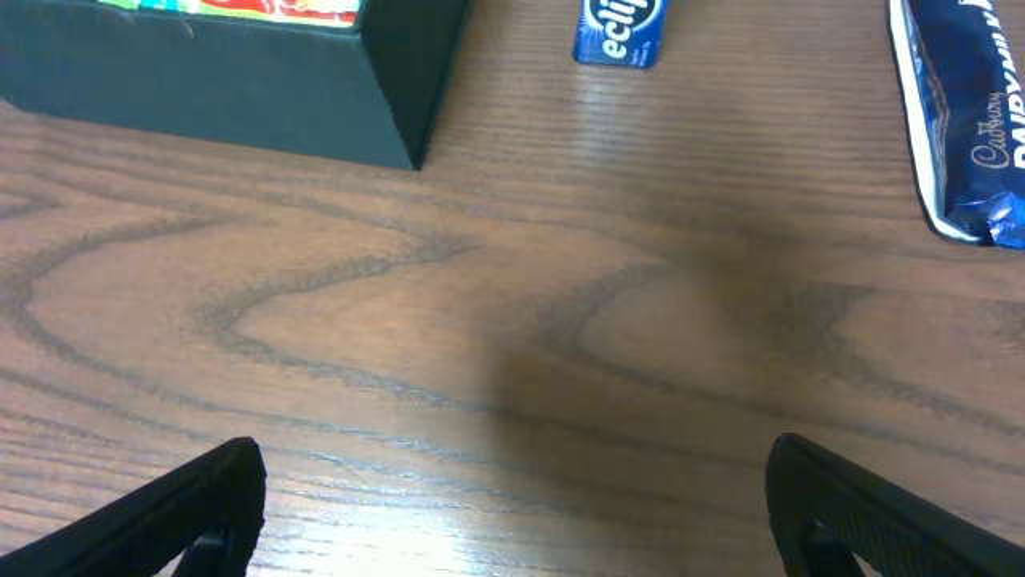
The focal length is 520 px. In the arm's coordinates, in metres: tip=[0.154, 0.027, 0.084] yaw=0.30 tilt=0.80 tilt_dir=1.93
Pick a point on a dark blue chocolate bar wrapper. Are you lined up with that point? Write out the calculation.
Dark blue chocolate bar wrapper: at (952, 50)
Spot straight below the gripper: (524, 482)
Gap right in the image ≈ 0.178 m
Gap up in the image ≈ 0.169 m
Image right, in the arm's axes = (cos(yaw), sin(yaw)) = (cos(0.30), sin(0.30)) = (0.955, 0.296)
Image up, in the arm's axes = (-sin(yaw), cos(yaw)) = (-0.296, 0.955)
Move = gap right × image right + gap up × image up = 0.178 × (0.955, 0.296) + 0.169 × (-0.296, 0.955) = (0.120, 0.214) m
Goal = tip + move = (0.154, 0.027) + (0.120, 0.214) = (0.274, 0.241) m
Length of the move = √(0.120² + 0.214²) = 0.245 m
Lined up (within 0.02 m)? 0.245 ≥ 0.02, so no
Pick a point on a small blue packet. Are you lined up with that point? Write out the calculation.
Small blue packet: at (614, 47)
Spot straight below the gripper: (524, 482)
Gap right in the image ≈ 0.041 m
Gap up in the image ≈ 0.182 m
Image right, in the arm's axes = (cos(yaw), sin(yaw)) = (cos(0.30), sin(0.30)) = (0.955, 0.296)
Image up, in the arm's axes = (-sin(yaw), cos(yaw)) = (-0.296, 0.955)
Move = gap right × image right + gap up × image up = 0.041 × (0.955, 0.296) + 0.182 × (-0.296, 0.955) = (-0.015, 0.186) m
Goal = tip + move = (0.154, 0.027) + (-0.015, 0.186) = (0.139, 0.213) m
Length of the move = √((-0.015)² + 0.186²) = 0.187 m
Lined up (within 0.02 m)? 0.187 ≥ 0.02, so no
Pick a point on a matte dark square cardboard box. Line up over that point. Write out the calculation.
Matte dark square cardboard box: at (317, 90)
Spot straight below the gripper: (524, 482)
Gap right in the image ≈ -0.074 m
Gap up in the image ≈ 0.132 m
Image right, in the arm's axes = (cos(yaw), sin(yaw)) = (cos(0.30), sin(0.30)) = (0.955, 0.296)
Image up, in the arm's axes = (-sin(yaw), cos(yaw)) = (-0.296, 0.955)
Move = gap right × image right + gap up × image up = -0.074 × (0.955, 0.296) + 0.132 × (-0.296, 0.955) = (-0.110, 0.104) m
Goal = tip + move = (0.154, 0.027) + (-0.110, 0.104) = (0.044, 0.131) m
Length of the move = √((-0.110)² + 0.104²) = 0.151 m
Lined up to begin with (within 0.02 m)? 0.151 ≥ 0.02, so no
